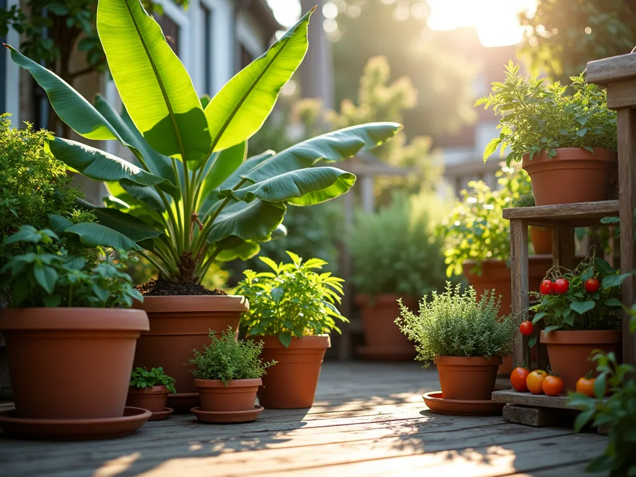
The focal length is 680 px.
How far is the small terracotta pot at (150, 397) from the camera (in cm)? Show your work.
Edges: (126, 399), (167, 398)
Actual span ≈ 17.5 cm
Apparent span = √((167 - 126)² + (399 - 398)²) = 41 px
Distance = focal length × actual span / apparent span = 680 × 17.5 / 41 = 290.2 cm
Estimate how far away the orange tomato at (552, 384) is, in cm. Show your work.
Edges: (552, 375), (552, 396)
Actual span ≈ 8.5 cm
Apparent span = 396 - 375 = 21 px
Distance = focal length × actual span / apparent span = 680 × 8.5 / 21 = 275.2 cm
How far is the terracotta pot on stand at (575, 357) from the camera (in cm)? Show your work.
Edges: (540, 342), (621, 342)
Actual span ≈ 32.3 cm
Apparent span = 621 - 540 = 81 px
Distance = focal length × actual span / apparent span = 680 × 32.3 / 81 = 271.2 cm
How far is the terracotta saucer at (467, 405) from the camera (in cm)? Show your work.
Edges: (422, 398), (501, 412)
Actual span ≈ 36.5 cm
Apparent span = √((501 - 422)² + (412 - 398)²) = 80 px
Distance = focal length × actual span / apparent span = 680 × 36.5 / 80 = 310.2 cm
